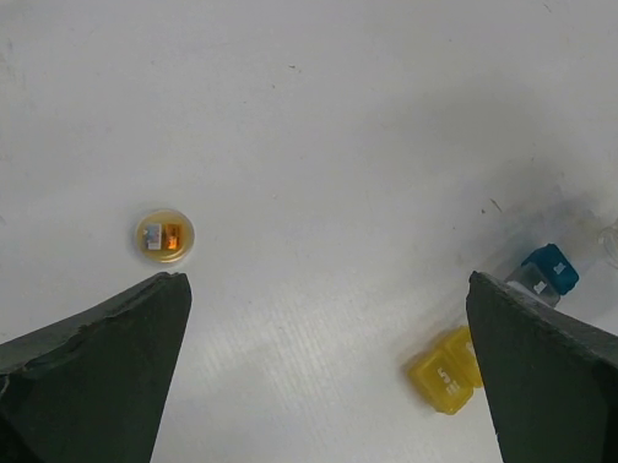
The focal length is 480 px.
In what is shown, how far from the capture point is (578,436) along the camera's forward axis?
8.1 centimetres

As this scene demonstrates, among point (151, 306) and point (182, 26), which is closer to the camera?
point (151, 306)

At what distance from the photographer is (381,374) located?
353mm

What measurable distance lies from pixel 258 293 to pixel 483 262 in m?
0.193

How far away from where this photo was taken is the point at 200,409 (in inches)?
12.44

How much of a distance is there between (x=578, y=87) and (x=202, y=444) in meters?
0.493

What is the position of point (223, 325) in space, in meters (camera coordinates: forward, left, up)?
(0.335, 0.059, -0.065)

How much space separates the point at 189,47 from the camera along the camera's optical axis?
39.1cm

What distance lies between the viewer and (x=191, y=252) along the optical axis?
1.127 ft

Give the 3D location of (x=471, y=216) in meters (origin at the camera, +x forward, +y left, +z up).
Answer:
(0.413, -0.141, 0.013)

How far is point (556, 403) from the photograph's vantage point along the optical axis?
0.089 m

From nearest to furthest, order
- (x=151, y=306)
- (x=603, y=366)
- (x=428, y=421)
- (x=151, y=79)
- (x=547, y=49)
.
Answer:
(x=603, y=366) → (x=151, y=306) → (x=428, y=421) → (x=151, y=79) → (x=547, y=49)

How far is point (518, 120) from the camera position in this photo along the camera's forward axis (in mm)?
460

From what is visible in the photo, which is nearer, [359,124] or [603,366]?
[603,366]

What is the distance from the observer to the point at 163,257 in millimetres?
326

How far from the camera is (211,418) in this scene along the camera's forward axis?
31.6 centimetres

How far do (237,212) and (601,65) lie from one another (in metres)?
0.443

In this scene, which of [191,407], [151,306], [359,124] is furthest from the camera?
[359,124]

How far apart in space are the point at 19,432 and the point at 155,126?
32.0cm

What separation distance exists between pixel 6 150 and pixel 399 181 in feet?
0.961

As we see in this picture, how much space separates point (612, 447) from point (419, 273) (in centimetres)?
31.6

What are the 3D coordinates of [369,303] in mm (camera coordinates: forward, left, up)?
(367, -46, -55)
